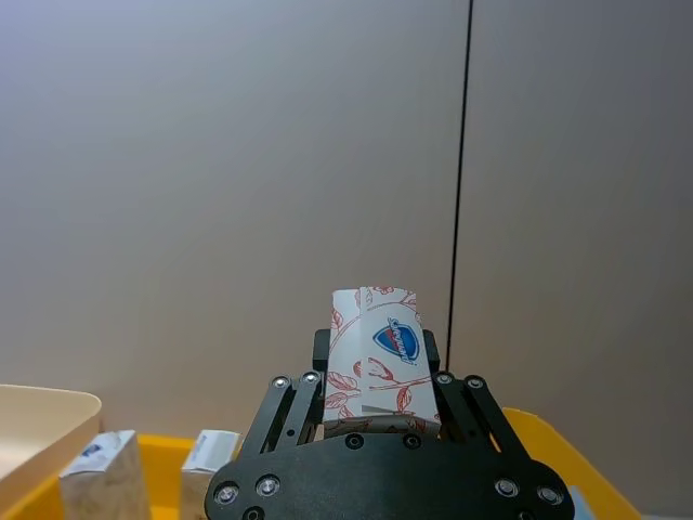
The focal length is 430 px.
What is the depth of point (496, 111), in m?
0.42
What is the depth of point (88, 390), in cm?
51.0
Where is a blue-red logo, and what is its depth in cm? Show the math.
Location: (395, 338)
Opposite edges: (383, 329), (418, 350)
Span in the image = √((418 - 383)² + (350 - 329)²) = 41 px
Actual span ≈ 1.5 cm
Distance from the camera = focal length × actual span / span in the image = 430 × 1.5 / 41 = 15.7 cm
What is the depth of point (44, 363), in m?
0.51
